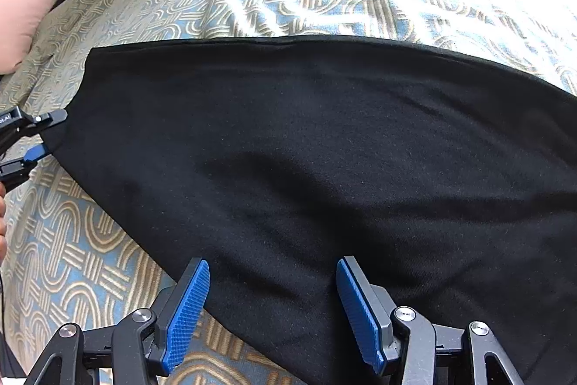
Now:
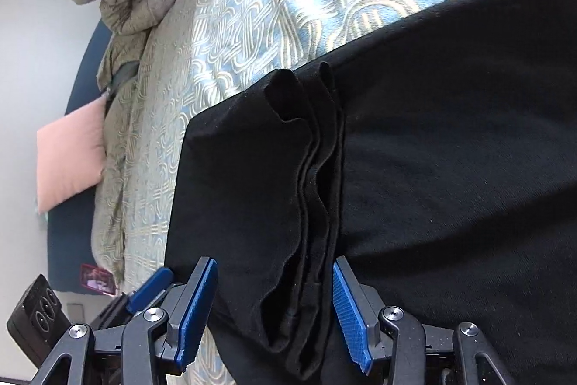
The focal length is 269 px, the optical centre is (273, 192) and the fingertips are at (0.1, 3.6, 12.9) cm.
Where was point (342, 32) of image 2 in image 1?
[437, 43]
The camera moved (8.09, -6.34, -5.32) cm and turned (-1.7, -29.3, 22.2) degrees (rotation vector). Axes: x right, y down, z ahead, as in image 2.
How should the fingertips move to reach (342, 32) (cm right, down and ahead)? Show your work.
Same point in image 1: (437, 43)
Lens distortion: too large to triangulate
Depth by eye ≈ 12.6 cm
Right of the camera ≈ 3.8 cm
Down from the camera ≈ -8.8 cm
From the fingertips = (right, down, depth) − fingertips = (3.8, -8.8, 12.6) − (0.1, 3.6, 12.9) = (3.7, -12.4, -0.3) cm
Is that point where the fingertips would close? no
